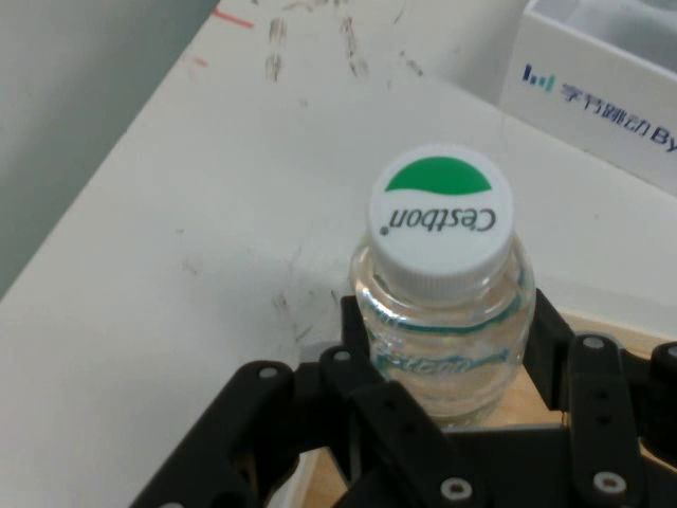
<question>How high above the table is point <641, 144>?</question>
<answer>1.1 inches</answer>
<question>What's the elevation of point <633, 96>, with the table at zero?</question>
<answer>2.3 inches</answer>
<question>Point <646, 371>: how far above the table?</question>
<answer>7.3 inches</answer>
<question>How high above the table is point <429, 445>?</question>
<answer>9.0 inches</answer>
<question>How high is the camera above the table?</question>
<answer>13.2 inches</answer>
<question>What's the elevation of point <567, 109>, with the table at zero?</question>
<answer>1.0 inches</answer>
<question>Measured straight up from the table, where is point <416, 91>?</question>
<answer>0.0 inches</answer>
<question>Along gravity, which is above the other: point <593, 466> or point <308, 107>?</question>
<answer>point <593, 466></answer>
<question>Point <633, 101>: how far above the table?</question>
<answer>2.1 inches</answer>
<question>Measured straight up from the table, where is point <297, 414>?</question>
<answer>7.6 inches</answer>
